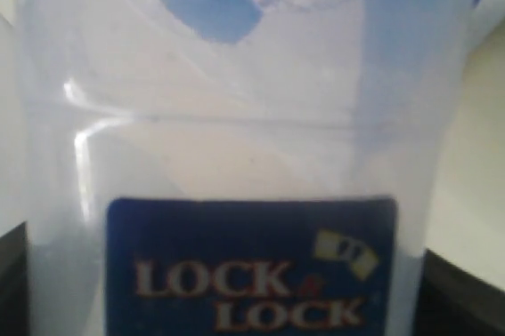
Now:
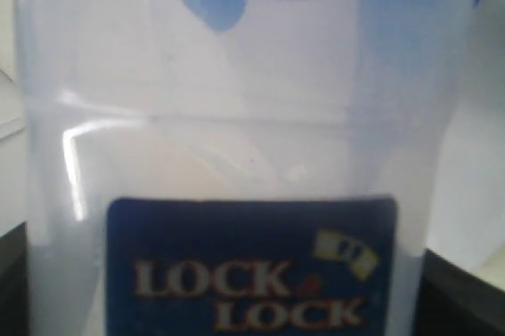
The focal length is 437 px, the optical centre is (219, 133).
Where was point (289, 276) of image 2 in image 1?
on the gripper
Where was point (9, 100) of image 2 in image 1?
out of view
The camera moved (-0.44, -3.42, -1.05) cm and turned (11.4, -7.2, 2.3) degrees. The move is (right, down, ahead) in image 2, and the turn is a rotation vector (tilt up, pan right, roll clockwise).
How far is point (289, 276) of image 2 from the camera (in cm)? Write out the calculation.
Match in image 1: it moves with the camera, so can't triangulate
Depth ≈ 7.1 cm
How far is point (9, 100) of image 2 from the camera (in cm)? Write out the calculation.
Match in image 1: out of view, so can't triangulate
Depth ≈ 63.8 cm
